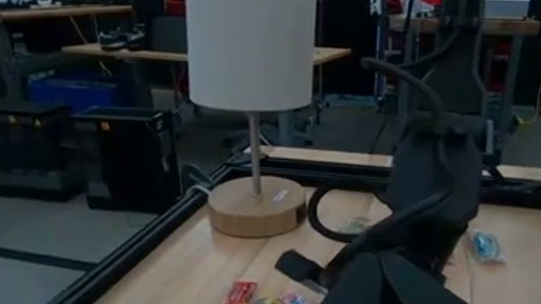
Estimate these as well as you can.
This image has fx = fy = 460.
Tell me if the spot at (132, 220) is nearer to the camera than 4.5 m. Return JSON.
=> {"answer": true}
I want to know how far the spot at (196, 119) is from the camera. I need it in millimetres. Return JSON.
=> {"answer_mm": 3979}
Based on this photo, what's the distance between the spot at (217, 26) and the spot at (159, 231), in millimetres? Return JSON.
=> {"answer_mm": 269}
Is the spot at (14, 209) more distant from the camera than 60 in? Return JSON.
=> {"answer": true}
